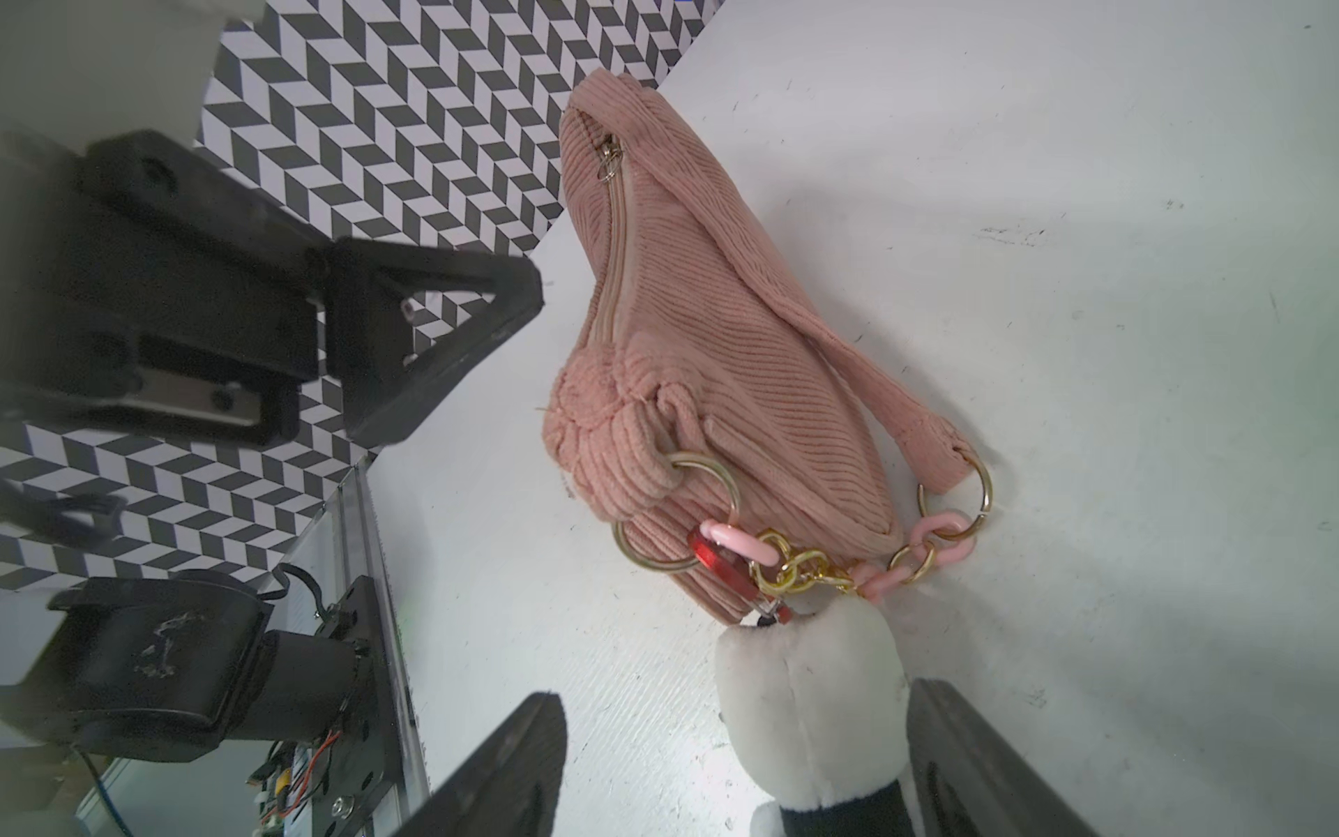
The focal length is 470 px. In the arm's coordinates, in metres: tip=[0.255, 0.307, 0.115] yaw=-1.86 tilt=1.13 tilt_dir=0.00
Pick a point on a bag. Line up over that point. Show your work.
Bag: pixel (708, 364)
Spot straight below the gripper: (777, 718)
Gap right in the picture ≈ 0.007 m (measured parallel to the ground, though from here the point appears left of the landing spot)
Gap up in the picture ≈ 0.076 m
Picture right, in the arm's axes = (cos(yaw), sin(yaw)) = (cos(-1.86), sin(-1.86)) = (-0.285, -0.958)
Picture up, in the arm's axes = (-sin(yaw), cos(yaw)) = (0.958, -0.285)
Move = gap right · picture right + gap up · picture up = 0.007 · (-0.285, -0.958) + 0.076 · (0.958, -0.285) = (0.071, -0.028) m
New position = tip + move = (0.255, 0.307) + (0.071, -0.028) = (0.326, 0.279) m
Distance to move = √(0.071² + (-0.028)²) = 0.076 m
Lined up already (within 0.02 m)? 0.076 ≥ 0.02, so no
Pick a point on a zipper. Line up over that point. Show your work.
Zipper: pixel (611, 152)
Spot straight below the gripper: (777, 718)
Gap right in the picture ≈ -0.043 m
Gap up in the picture ≈ 0.218 m
Picture right, in the arm's axes = (cos(yaw), sin(yaw)) = (cos(-1.86), sin(-1.86)) = (-0.285, -0.958)
Picture up, in the arm's axes = (-sin(yaw), cos(yaw)) = (0.958, -0.285)
Move = gap right · picture right + gap up · picture up = -0.043 · (-0.285, -0.958) + 0.218 · (0.958, -0.285) = (0.221, -0.021) m
New position = tip + move = (0.255, 0.307) + (0.221, -0.021) = (0.476, 0.286) m
Distance to move = √(0.221² + (-0.021)²) = 0.222 m
Lined up already (within 0.02 m)? 0.222 ≥ 0.02, so no
